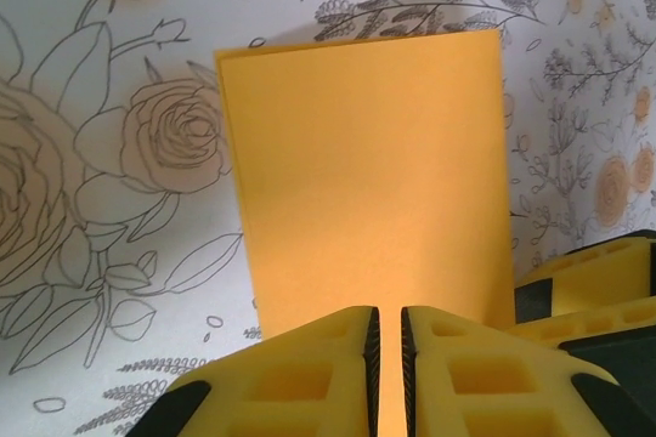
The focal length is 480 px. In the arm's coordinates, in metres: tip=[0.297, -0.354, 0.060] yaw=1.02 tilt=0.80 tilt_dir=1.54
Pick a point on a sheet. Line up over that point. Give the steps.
Sheet: pixel (365, 179)
Spot straight below the gripper: (284, 274)
Offset right in the image ≈ 0.024 m
Offset up in the image ≈ 0.024 m
Image right, in the arm's axes = (cos(yaw), sin(yaw)) = (cos(1.02), sin(1.02)) = (0.523, 0.852)
Image up, in the arm's axes = (-sin(yaw), cos(yaw)) = (-0.852, 0.523)
Move = offset right * image right + offset up * image up = 0.024 * (0.523, 0.852) + 0.024 * (-0.852, 0.523) = (-0.008, 0.033) m
Goal = tip + move = (0.297, -0.354) + (-0.008, 0.033) = (0.289, -0.321) m
Distance to move = sqrt((-0.008)^2 + 0.033^2) = 0.034 m
Lined up to begin with (within 0.02 m)? 0.034 >= 0.02, so no
